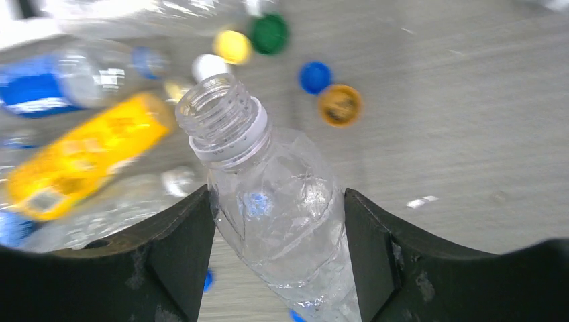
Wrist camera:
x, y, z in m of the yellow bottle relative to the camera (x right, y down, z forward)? -0.207, 0.007, 0.275
